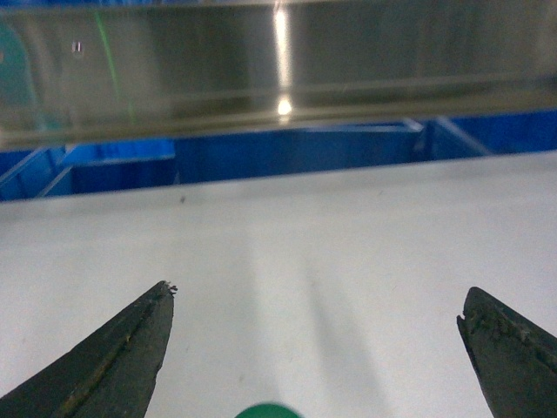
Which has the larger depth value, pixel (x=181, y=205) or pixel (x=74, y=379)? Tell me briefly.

Looks like pixel (x=181, y=205).

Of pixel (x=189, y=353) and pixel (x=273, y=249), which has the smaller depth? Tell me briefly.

Pretty sure it's pixel (x=189, y=353).

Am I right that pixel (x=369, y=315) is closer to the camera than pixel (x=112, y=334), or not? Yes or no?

No

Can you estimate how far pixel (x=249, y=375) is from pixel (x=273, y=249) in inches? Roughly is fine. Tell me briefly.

It comes to 4in.

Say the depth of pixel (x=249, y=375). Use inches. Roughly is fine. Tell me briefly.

The camera is 9in from pixel (x=249, y=375).

